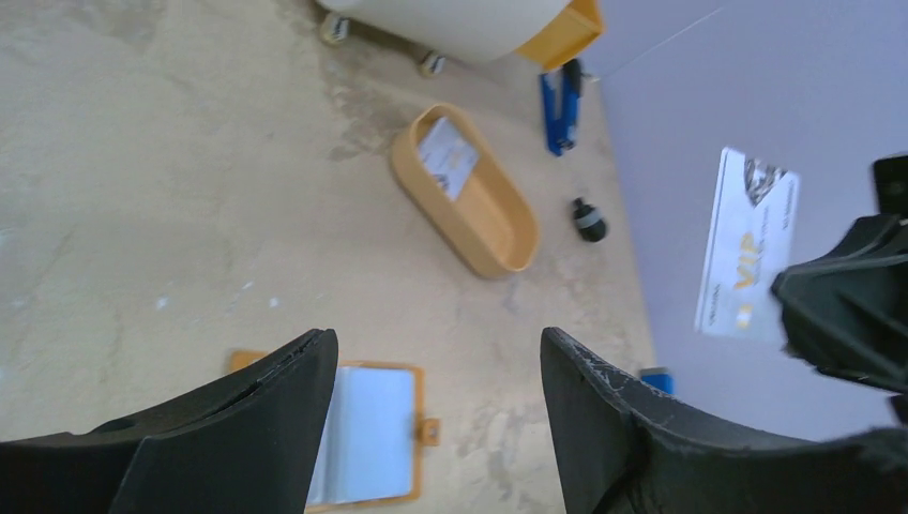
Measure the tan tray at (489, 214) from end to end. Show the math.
Real size ≈ 19.2 cm
Opposite edges: (413, 122), (521, 269)
Size in the image = √((521 - 413)² + (269 - 122)²) = 182 px
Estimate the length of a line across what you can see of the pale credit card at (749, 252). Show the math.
Real size ≈ 8.5 cm
Opposite edges: (739, 337), (761, 160)
Size in the image = √((761 - 739)² + (337 - 160)²) = 178 px
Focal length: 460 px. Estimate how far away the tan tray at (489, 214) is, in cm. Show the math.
Distance from the camera = focal length × real size / size in the image = 460 × 19.2 / 182 = 48.5 cm
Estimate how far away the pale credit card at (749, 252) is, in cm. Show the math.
Distance from the camera = focal length × real size / size in the image = 460 × 8.5 / 178 = 22.0 cm
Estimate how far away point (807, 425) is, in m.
0.61
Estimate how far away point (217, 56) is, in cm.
35.6
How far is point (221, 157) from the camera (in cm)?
33.6
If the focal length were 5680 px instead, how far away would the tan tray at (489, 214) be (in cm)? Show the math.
Distance from the camera = focal length × real size / size in the image = 5680 × 19.2 / 182 = 599.2 cm
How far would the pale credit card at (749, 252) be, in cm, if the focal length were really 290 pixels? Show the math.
Distance from the camera = focal length × real size / size in the image = 290 × 8.5 / 178 = 13.8 cm
